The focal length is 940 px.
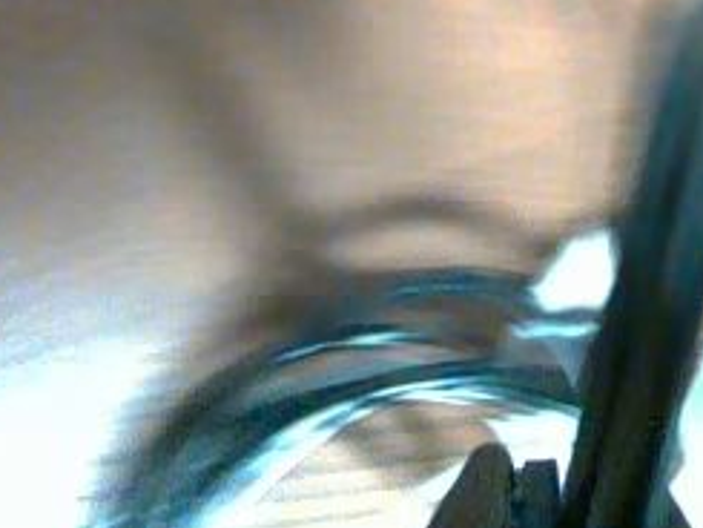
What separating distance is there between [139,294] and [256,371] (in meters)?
0.03

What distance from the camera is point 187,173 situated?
0.534 feet

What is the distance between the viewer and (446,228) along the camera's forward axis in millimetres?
186

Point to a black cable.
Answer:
(670, 231)

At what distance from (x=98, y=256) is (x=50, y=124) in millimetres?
22

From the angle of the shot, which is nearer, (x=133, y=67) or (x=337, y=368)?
(x=133, y=67)

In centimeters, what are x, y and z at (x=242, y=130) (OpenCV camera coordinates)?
(-1.8, -2.3, 16.6)

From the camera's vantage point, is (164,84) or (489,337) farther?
(489,337)

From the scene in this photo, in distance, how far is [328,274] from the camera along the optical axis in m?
0.18

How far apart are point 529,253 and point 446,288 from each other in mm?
21

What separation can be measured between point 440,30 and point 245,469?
8.8cm

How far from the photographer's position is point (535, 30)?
0.19 meters

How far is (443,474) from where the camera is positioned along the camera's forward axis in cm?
19.2

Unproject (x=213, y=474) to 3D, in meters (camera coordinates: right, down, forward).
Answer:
(-0.022, 0.035, 0.172)

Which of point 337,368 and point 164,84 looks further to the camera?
point 337,368

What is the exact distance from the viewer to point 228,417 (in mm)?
171

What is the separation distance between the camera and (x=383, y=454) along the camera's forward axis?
18.6 cm

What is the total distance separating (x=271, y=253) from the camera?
171 millimetres
